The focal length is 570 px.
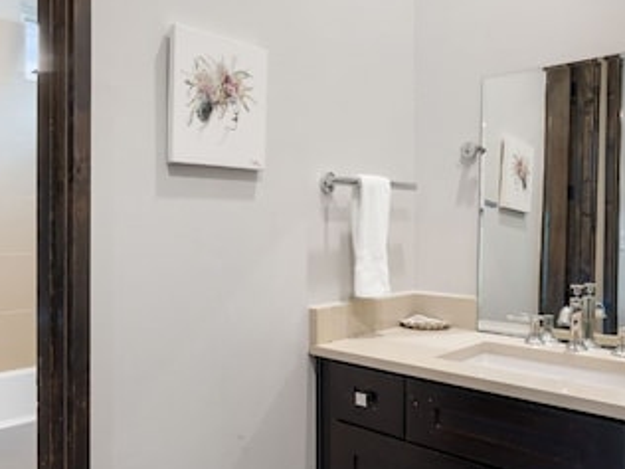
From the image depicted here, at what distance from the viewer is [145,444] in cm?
126

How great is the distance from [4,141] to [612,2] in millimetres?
2429

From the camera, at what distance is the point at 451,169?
2.13 metres

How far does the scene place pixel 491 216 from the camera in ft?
6.74

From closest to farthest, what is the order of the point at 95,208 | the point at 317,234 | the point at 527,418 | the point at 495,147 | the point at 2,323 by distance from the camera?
the point at 95,208 < the point at 527,418 < the point at 317,234 < the point at 495,147 < the point at 2,323

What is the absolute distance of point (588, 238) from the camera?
6.23ft

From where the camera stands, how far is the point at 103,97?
114 cm

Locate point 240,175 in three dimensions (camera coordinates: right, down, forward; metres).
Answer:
(-0.19, -0.15, 1.47)

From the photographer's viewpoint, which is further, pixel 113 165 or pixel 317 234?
pixel 317 234

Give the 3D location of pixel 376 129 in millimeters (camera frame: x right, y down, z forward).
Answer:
(197, -353, 1998)

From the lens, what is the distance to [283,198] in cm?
161

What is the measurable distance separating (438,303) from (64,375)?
139 cm

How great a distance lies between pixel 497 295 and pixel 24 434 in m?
1.79

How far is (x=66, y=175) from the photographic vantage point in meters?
1.07

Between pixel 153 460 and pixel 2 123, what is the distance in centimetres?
199

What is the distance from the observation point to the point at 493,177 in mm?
2056

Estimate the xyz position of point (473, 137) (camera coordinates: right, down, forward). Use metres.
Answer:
(0.52, -0.33, 2.08)

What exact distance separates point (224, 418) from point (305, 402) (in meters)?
0.32

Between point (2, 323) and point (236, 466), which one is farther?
point (2, 323)

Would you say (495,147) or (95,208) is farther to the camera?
(495,147)

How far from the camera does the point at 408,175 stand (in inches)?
85.3

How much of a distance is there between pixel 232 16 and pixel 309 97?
359 millimetres

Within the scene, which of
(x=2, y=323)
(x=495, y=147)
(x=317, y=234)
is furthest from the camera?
(x=2, y=323)
